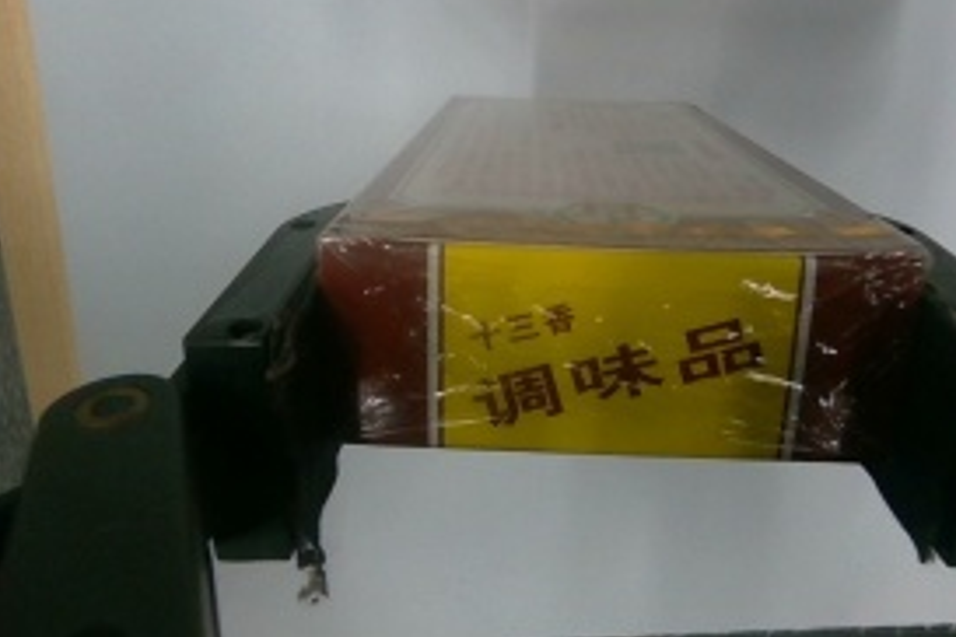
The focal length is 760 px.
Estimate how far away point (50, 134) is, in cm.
26.3
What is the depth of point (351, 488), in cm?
30.9
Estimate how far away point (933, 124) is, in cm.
27.7
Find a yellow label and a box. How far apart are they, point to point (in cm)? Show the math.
Yellow label: at (614, 348), depth ≈ 7.0 cm
Box: at (611, 292), depth ≈ 7.0 cm
Offset across the image ≈ 0.5 cm
Depth offset = 7.0 - 7.0 = 0.0 cm
Straight-line distance = √(offset across the image² + depth offset²) = √(0.5² + 0.0²) = 0.5 cm
